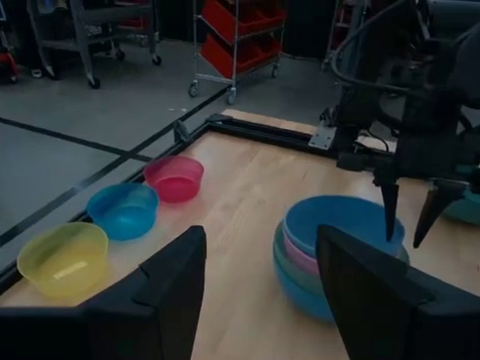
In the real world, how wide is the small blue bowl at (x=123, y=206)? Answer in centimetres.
Looks like 11.5 cm.

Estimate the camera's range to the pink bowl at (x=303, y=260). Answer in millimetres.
It's 382 mm away.

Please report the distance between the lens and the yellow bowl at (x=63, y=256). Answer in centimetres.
About 49.4 cm from the camera.

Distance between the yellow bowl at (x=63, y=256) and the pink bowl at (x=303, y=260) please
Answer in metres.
Looks like 0.359 m.

